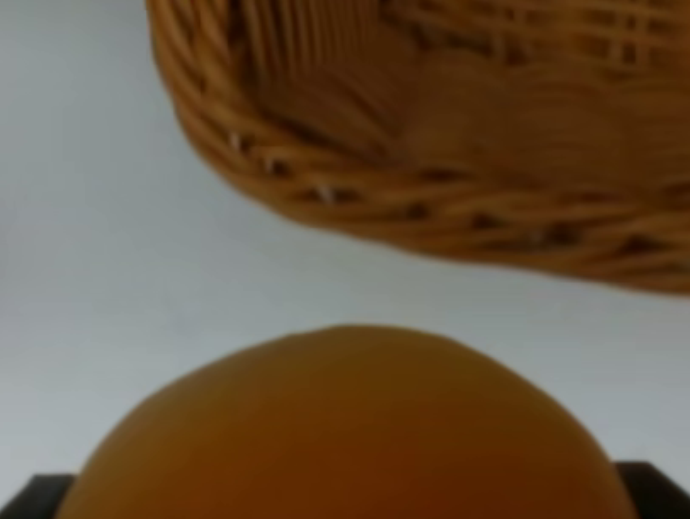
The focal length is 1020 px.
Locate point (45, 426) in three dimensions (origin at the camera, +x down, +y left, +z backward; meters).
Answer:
(0.040, 0.071, -0.242)

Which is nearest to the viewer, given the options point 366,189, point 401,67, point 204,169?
point 366,189

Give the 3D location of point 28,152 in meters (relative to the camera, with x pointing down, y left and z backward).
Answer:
(-0.025, 0.073, -0.235)

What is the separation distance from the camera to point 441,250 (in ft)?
0.578

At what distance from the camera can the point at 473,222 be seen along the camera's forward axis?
0.176 meters

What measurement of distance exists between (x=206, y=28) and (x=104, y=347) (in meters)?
0.094

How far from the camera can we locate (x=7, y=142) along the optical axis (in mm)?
235

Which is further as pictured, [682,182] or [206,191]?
[206,191]

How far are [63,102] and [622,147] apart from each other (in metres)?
0.124

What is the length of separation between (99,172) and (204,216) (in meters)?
0.026

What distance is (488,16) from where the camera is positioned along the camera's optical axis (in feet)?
0.704

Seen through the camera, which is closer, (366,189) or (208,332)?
(366,189)

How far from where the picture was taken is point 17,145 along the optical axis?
23.5cm

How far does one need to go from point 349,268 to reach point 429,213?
6.8 cm

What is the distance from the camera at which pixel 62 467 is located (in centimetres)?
24.3

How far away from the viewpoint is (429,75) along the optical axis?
20.7 cm

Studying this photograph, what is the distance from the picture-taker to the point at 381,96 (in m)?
0.194

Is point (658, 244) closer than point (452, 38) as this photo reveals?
Yes

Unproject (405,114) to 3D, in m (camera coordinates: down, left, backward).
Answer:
(-0.027, -0.011, -0.192)

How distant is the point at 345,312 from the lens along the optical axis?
0.791ft

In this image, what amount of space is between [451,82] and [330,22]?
0.092ft

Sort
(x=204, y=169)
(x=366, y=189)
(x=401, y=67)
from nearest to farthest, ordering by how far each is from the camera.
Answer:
(x=366, y=189), (x=401, y=67), (x=204, y=169)
